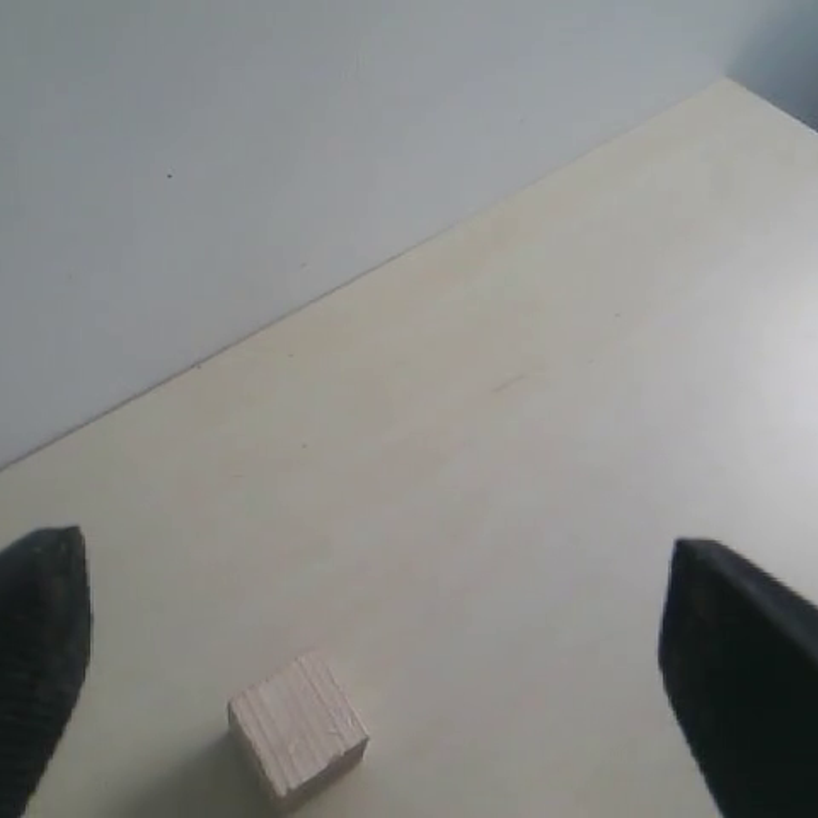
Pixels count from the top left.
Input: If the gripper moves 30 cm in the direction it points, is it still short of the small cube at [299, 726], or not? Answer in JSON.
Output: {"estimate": false}
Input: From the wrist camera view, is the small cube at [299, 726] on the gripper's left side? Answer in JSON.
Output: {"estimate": true}
